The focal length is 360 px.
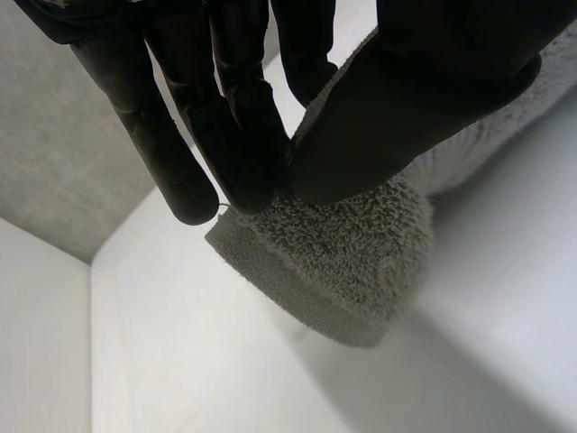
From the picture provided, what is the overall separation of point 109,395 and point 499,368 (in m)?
0.414

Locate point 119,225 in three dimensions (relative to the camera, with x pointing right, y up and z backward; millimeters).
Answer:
(-360, -14, -748)

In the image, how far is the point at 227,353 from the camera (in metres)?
0.334

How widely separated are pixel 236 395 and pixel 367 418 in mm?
120

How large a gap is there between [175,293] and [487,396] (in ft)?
1.176

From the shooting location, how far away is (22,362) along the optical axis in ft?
1.368

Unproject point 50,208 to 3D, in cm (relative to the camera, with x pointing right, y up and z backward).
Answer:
(-46.2, 2.1, -68.0)

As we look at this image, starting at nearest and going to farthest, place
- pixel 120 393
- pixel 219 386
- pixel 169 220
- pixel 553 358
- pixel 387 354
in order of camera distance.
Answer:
1. pixel 553 358
2. pixel 387 354
3. pixel 219 386
4. pixel 120 393
5. pixel 169 220

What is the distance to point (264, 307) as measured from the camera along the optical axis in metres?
0.337

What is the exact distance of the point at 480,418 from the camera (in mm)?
196

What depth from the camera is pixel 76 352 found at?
1.602 ft

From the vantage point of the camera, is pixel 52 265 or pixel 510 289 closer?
pixel 510 289

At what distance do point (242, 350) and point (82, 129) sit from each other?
55.9 cm

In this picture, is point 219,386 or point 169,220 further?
point 169,220

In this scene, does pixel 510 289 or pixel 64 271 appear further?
pixel 64 271

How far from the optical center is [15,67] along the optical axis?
582 mm

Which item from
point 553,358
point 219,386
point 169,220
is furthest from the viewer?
point 169,220

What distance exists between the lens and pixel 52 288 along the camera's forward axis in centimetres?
57.3

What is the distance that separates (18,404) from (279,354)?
0.983ft

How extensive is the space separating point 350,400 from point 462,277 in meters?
0.115

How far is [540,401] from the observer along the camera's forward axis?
0.186 m

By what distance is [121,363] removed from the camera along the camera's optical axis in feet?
1.432

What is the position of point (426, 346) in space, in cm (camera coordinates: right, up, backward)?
(9.1, -8.4, -23.3)
